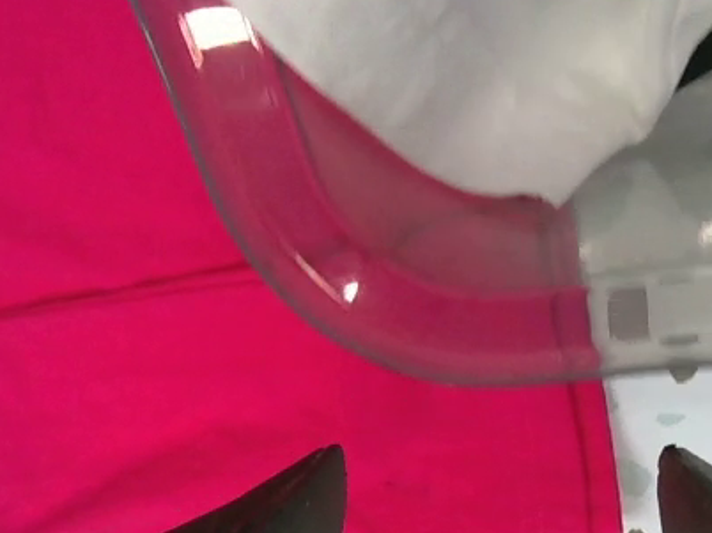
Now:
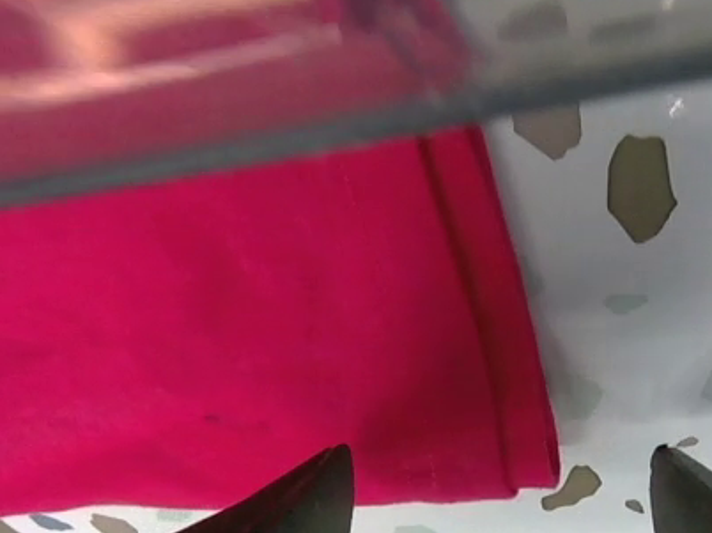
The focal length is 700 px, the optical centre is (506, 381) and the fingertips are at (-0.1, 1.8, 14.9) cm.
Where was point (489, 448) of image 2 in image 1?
[579, 509]
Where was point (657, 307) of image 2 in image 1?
[691, 422]
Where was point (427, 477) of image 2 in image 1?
[534, 528]
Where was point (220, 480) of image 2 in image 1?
[385, 532]
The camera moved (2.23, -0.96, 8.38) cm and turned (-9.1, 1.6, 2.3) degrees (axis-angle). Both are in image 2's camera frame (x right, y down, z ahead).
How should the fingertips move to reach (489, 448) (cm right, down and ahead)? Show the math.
Match in image 1: (579, 509)
Lens distortion: small
Without the rotation = (579, 509) rotated by (9.1, -1.6, -2.3) degrees = (561, 394)
Parallax in x = 561 - 489 = 72 px
Pixels from centre = 561 - 506 = 55 px
Depth = (focal length · move right - pixels from centre · move ahead) / parallax = (700 · 2.23 - 55 · 8.38) / 72 = (1561 - 460.9) / 72 = 1100.1 / 72 = 15.3 cm
Right of the camera = (x - centre x) · depth / focal length = (489 - 506) · 15.3 / 700 = -0.4 cm
Down from the camera = (y - centre y) · depth / focal length = (448 - 381) · 15.3 / 700 = 1.5 cm
From the fingertips = (right, down, depth) - fingertips = (-0.4, 1.5, 15.3) - (-0.1, 1.8, 14.9) = (-0.3, -0.3, 0.4) cm
Would closing now pinch that exact spot? yes
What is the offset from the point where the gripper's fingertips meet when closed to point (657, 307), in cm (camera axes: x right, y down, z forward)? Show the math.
Match in image 1: (691, 422)
Lens distortion: small, but there's too little parallax to triangulate reliably
Depth by eye ≈ 14.2 cm
Right of the camera = (x - centre x) · depth / focal length = (657 - 506) · 14.2 / 700 = 3.1 cm
Down from the camera = (y - centre y) · depth / focal length = (307 - 381) · 14.2 / 700 = -1.5 cm
From the fingertips = (right, down, depth) - fingertips = (3.1, -1.5, 14.2) - (-0.1, 1.8, 14.9) = (3.2, -3.3, -0.7) cm
Would closing now pinch that exact spot? no
